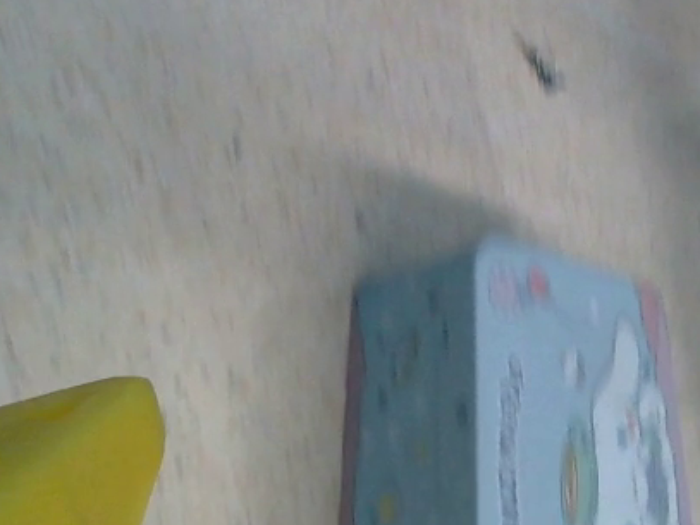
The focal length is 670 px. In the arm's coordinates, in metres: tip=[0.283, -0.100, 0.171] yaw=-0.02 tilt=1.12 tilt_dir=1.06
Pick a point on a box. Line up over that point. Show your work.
Box: at (513, 439)
Where the gripper would land: (70, 445)
Gap right in the image: about 0.114 m
Gap up in the image: about 0.004 m
Image right, in the arm's axes = (cos(yaw), sin(yaw)) = (cos(-0.02), sin(-0.02)) = (1.000, -0.020)
Image up, in the arm's axes = (-sin(yaw), cos(yaw)) = (0.020, 1.000)
Move = gap right * image right + gap up * image up = 0.114 * (1.000, -0.020) + 0.004 * (0.020, 1.000) = (0.114, 0.002) m
Goal = tip + move = (0.283, -0.100) + (0.114, 0.002) = (0.397, -0.098) m
Length of the move = sqrt(0.114^2 + 0.002^2) = 0.114 m
Already lined up (within 0.02 m)? 0.114 >= 0.02, so no
